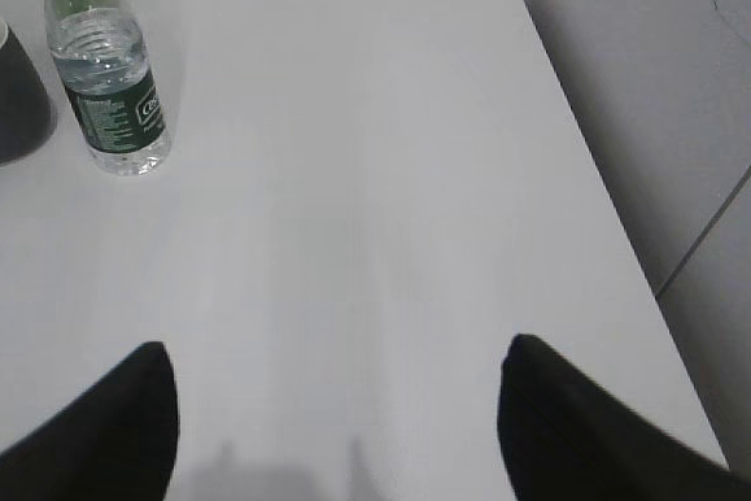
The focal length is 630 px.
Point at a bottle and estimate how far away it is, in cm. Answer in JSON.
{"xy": [94, 34], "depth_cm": 38.9}
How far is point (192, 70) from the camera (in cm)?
55.8
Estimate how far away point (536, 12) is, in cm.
68.5
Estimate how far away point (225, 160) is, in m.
0.48
